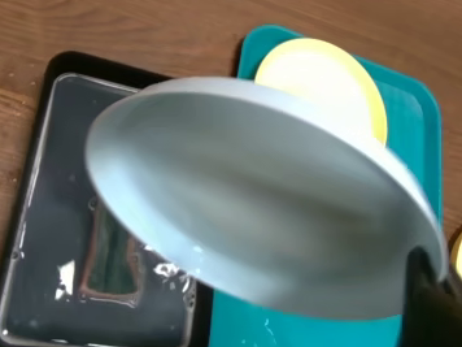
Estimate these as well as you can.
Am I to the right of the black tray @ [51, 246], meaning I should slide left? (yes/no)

Yes.

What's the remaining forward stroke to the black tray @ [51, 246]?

Along the tool axis, the black tray @ [51, 246] sits beyond the tool tip by 0.234 m.

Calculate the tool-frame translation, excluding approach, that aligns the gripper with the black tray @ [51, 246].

To center the black tray @ [51, 246] on the tool axis, the gripper moves 0.136 m left and 0.169 m down.

